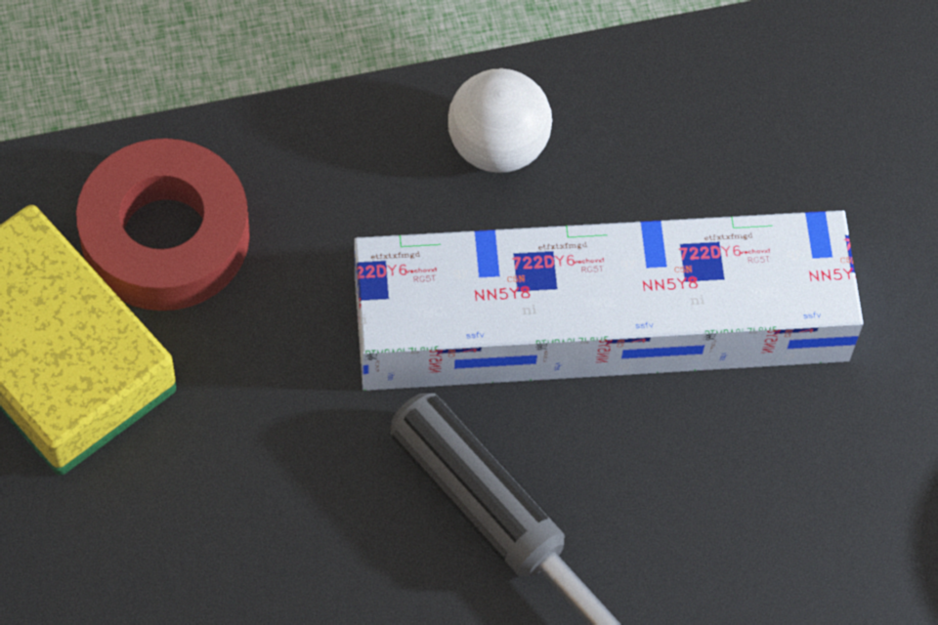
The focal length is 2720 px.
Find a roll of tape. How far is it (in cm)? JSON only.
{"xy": [149, 183], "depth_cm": 103.9}
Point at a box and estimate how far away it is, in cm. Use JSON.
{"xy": [605, 300], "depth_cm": 100.3}
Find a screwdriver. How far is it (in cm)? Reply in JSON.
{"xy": [490, 498], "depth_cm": 97.6}
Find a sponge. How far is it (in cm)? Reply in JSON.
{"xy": [69, 348], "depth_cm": 99.2}
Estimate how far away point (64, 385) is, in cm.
98.5
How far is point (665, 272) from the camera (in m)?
1.009
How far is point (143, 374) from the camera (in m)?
0.988
